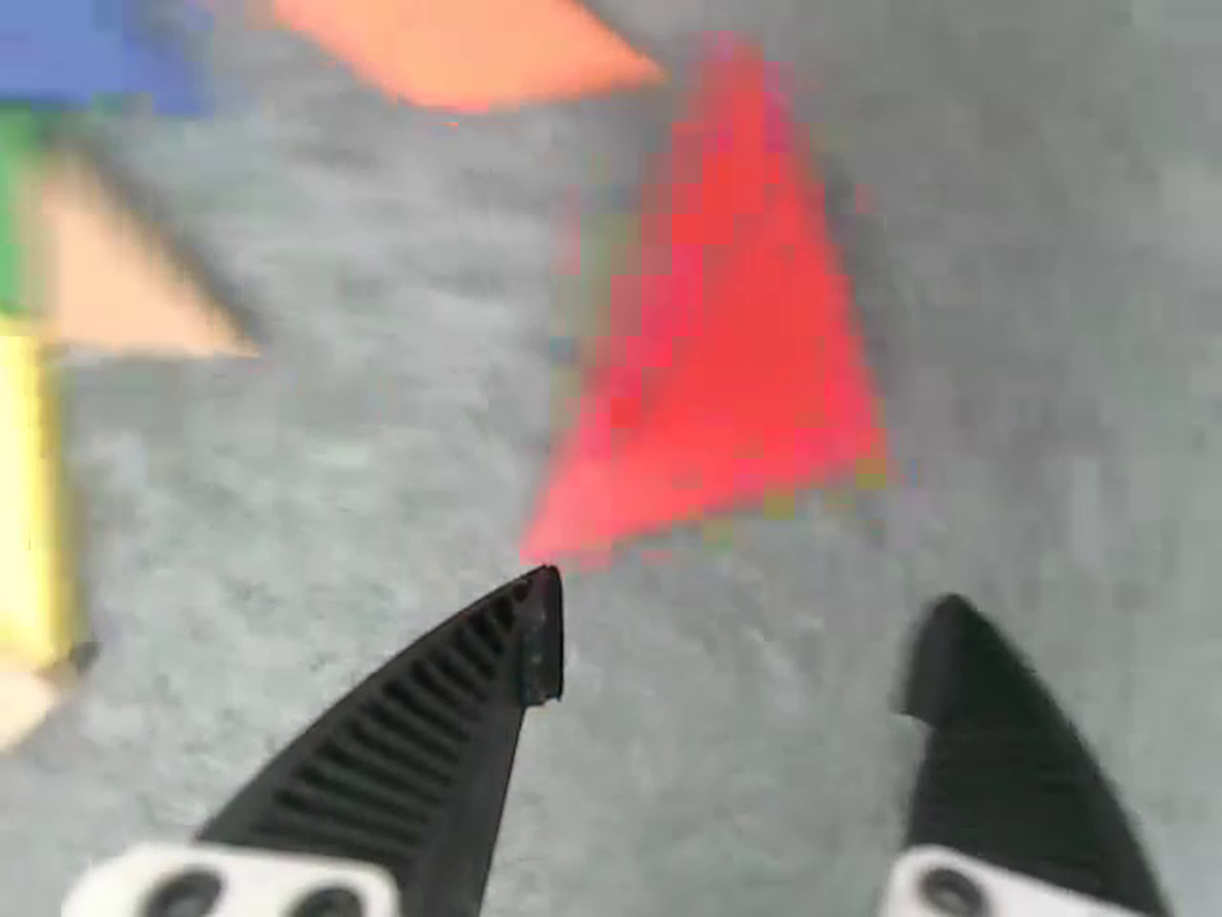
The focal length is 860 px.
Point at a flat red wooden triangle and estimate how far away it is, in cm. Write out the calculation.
Pixel: (736, 365)
Edges: (612, 294), (869, 380)
Size in the image = √((869 - 612)² + (380 - 294)²) = 271 px
Physical size ≈ 4.8 cm
Distance from the camera = focal length × physical size / size in the image = 860 × 4.8 / 271 = 15.2 cm
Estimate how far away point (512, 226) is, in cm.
14.8
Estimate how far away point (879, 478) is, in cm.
15.8
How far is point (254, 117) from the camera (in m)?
0.144
